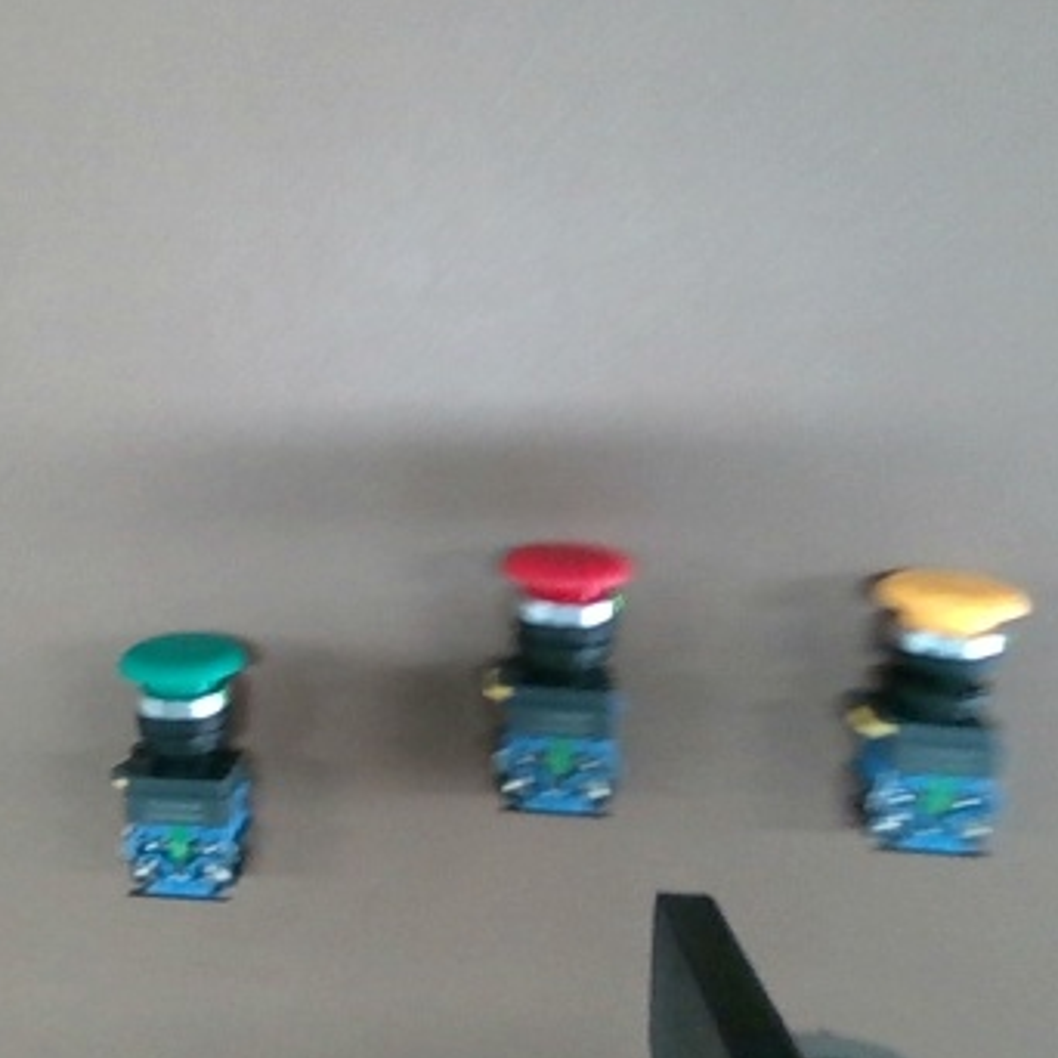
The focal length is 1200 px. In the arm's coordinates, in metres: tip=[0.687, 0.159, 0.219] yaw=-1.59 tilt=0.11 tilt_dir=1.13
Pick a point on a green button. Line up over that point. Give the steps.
Green button: pixel (180, 666)
Spot straight below the gripper: (419, 620)
Gap right in the image ~ -0.073 m
Gap up in the image ~ -0.010 m
Image right, in the arm's axes = (cos(yaw), sin(yaw)) = (cos(-1.59), sin(-1.59)) = (-0.019, -1.000)
Image up, in the arm's axes = (-sin(yaw), cos(yaw)) = (1.000, -0.019)
Move = gap right * image right + gap up * image up = -0.073 * (-0.019, -1.000) + (-0.010) * (1.000, -0.019) = (-0.009, 0.073) m
New position = tip + move = (0.687, 0.159) + (-0.009, 0.073) = (0.678, 0.232) m
Length of the move = sqrt((-0.009)**2 + 0.073**2) = 0.074 m
Already lined up (within 0.02 m)? 0.074 >= 0.02, so no
